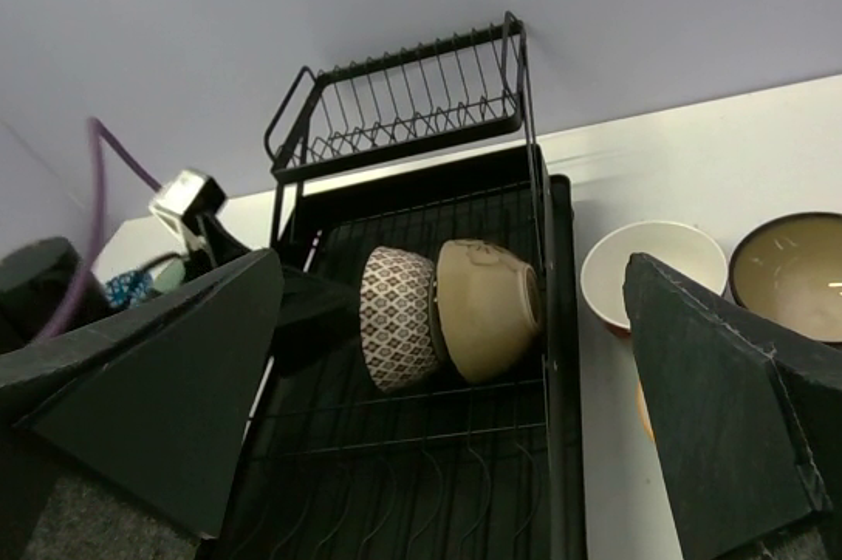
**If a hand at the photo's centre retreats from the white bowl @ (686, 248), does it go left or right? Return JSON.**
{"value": "left"}

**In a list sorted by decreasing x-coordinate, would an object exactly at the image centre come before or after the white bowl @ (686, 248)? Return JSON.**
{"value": "after"}

